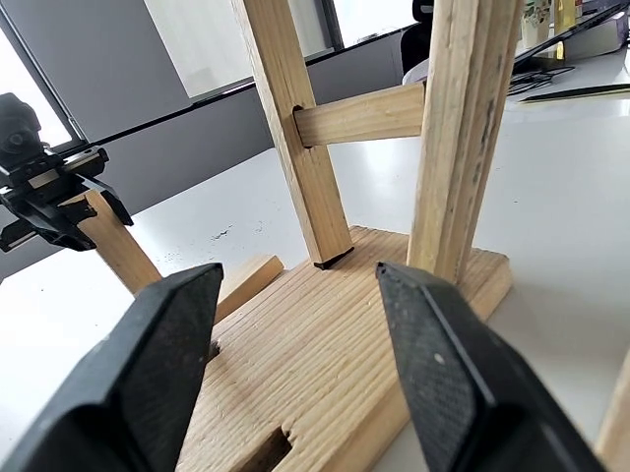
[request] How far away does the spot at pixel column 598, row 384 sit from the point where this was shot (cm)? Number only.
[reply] 13.0
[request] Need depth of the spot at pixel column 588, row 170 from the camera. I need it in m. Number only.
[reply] 0.274
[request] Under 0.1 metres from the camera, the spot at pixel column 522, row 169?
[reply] No.
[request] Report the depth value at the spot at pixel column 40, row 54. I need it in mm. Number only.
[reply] 1059
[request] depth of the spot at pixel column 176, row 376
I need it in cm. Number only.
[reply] 7.3
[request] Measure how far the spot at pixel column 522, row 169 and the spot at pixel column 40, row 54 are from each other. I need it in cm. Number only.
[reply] 154.4
